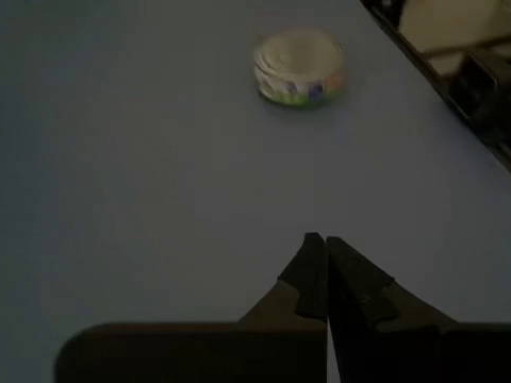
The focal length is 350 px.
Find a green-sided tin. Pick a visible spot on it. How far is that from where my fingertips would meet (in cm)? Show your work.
Where the fingertips would meet: at (331, 254), depth ≈ 11.0 cm
Green-sided tin: at (300, 54), depth ≈ 31.7 cm
Ahead = object depth − fingertip depth = 31.7 − 11.0 = 20.7 cm
Right of the fingertips ≈ -0.9 cm
Down from the fingertips ≈ -14.8 cm
Total distance = √(ahead² + right² + down²) = √(20.7² + (-0.9)² + (-14.8)²) = 25.5 cm
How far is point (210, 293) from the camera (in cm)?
22.4
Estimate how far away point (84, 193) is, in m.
0.27
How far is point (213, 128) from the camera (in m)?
0.31
